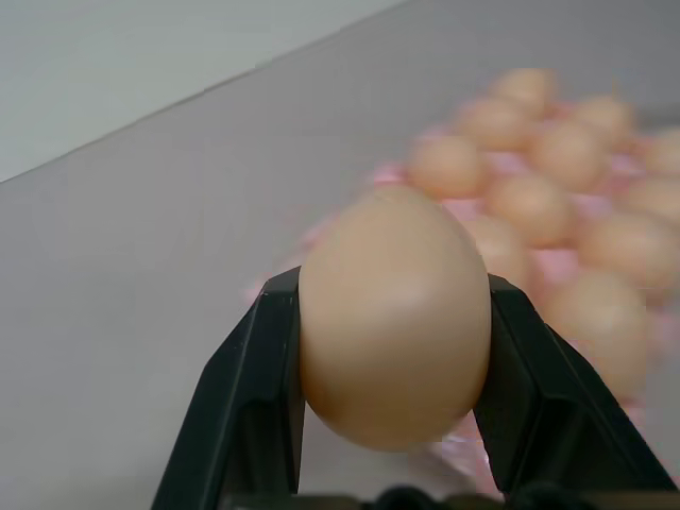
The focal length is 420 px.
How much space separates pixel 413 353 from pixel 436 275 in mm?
13

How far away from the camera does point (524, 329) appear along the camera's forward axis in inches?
2.74

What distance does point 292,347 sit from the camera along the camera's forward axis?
0.221 ft

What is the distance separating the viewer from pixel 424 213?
80 mm

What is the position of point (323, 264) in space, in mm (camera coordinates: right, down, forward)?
(-3, 1, 77)

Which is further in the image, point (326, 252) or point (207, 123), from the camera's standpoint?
point (207, 123)

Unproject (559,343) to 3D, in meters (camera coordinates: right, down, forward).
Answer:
(0.036, 0.014, 0.068)

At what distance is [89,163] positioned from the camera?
0.812 feet

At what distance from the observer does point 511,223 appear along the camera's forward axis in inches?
6.91

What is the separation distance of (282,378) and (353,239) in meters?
0.029

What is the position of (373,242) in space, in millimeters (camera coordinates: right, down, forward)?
(6, -2, 74)

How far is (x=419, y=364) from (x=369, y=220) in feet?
0.091

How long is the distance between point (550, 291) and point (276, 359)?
0.136 metres

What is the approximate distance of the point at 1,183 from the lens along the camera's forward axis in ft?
0.762

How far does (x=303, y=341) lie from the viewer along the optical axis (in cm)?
7.3

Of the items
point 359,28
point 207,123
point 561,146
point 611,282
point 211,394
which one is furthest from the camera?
point 359,28

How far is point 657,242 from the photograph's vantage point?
15.8cm

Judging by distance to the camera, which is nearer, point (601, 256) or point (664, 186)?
point (601, 256)

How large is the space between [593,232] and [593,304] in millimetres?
40

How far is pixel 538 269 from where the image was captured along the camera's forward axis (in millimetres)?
170

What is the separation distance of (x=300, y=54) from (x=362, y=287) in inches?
12.85

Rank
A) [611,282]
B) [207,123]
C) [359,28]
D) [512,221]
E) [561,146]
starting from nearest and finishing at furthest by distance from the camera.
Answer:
1. [611,282]
2. [512,221]
3. [561,146]
4. [207,123]
5. [359,28]
